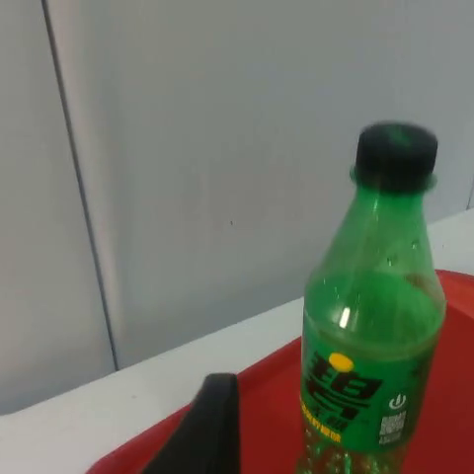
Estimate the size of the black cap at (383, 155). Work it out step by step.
Actual size: about 2.9 cm
Opposite edges: (356, 152), (435, 162)
Size in the image = sqrt((435 - 356)^2 + (162 - 152)^2) = 80 px
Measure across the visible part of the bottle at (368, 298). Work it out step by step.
Actual size: about 6.1 cm
Opposite edges: (305, 296), (444, 302)
Size in the image = sqrt((444 - 305)^2 + (302 - 296)^2) = 139 px
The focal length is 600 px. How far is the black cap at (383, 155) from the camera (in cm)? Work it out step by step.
Distance = focal length * actual size / size in the image = 600 * 2.9 / 80 = 21.8 cm
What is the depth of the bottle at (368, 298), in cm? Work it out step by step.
Distance = focal length * actual size / size in the image = 600 * 6.1 / 139 = 26.3 cm
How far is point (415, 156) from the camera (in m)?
0.221
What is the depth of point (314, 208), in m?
0.532
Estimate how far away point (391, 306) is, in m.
0.250
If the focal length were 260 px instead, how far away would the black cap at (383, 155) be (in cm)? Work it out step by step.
Distance = focal length * actual size / size in the image = 260 * 2.9 / 80 = 9.4 cm
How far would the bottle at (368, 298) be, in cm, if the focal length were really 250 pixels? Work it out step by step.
Distance = focal length * actual size / size in the image = 250 * 6.1 / 139 = 11.0 cm
